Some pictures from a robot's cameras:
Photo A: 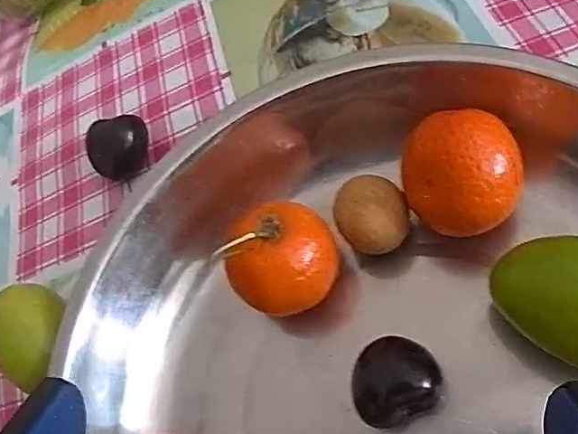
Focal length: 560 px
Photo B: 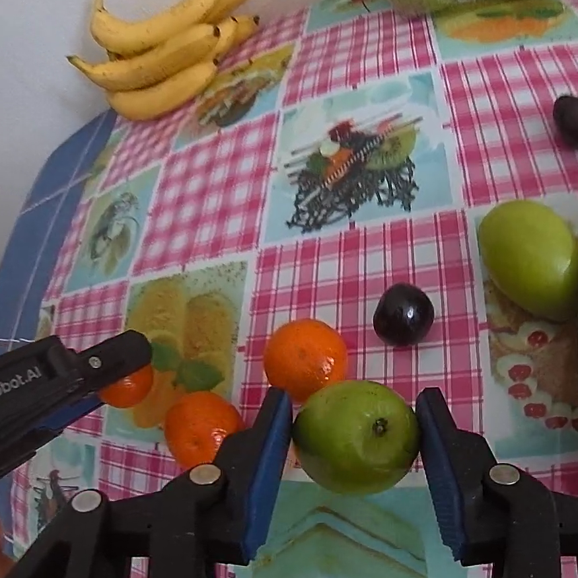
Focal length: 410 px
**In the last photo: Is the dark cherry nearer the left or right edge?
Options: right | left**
right

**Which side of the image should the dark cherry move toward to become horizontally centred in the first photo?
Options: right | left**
left

